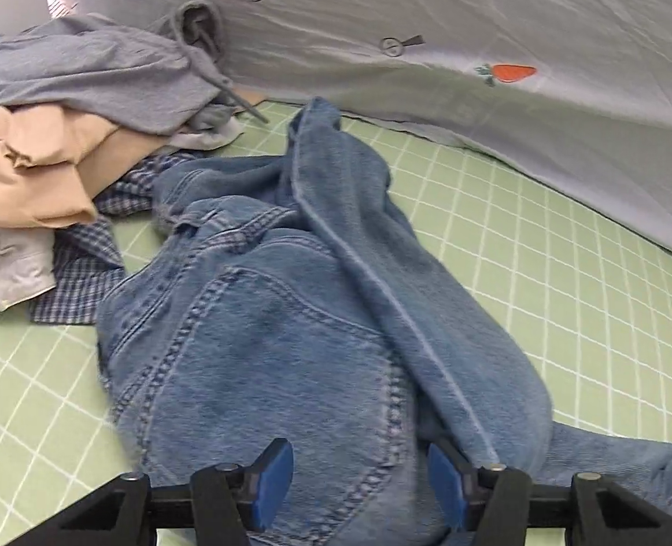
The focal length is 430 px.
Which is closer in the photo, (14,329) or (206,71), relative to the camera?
(14,329)

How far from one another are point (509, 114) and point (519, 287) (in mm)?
250

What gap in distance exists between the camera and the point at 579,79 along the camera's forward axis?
428 millimetres

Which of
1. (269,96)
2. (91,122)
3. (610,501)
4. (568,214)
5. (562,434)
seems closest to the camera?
(610,501)

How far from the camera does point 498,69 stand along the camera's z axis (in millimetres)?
455

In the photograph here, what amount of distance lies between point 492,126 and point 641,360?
1.124 feet

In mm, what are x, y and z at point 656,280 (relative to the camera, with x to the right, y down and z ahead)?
(411, -9, 446)

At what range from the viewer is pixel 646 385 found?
1.107ft

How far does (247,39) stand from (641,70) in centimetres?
50.0

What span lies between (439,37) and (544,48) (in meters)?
0.125

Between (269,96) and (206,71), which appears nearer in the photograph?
(206,71)

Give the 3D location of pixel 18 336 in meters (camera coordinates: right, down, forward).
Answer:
(-0.269, 0.040, 0.288)

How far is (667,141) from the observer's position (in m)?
0.424

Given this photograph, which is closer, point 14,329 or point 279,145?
point 14,329

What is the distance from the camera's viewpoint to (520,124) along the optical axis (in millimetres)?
504

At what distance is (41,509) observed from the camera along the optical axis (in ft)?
0.679

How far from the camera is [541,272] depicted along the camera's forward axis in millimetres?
411

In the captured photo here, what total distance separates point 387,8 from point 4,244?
1.501 feet

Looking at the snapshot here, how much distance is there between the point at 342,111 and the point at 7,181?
1.379ft

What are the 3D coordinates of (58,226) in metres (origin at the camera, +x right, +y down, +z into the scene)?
(-0.215, -0.045, 0.285)

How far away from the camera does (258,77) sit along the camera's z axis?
0.555 meters

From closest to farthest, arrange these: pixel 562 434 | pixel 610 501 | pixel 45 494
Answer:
pixel 610 501
pixel 45 494
pixel 562 434

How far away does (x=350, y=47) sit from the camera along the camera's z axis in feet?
1.608
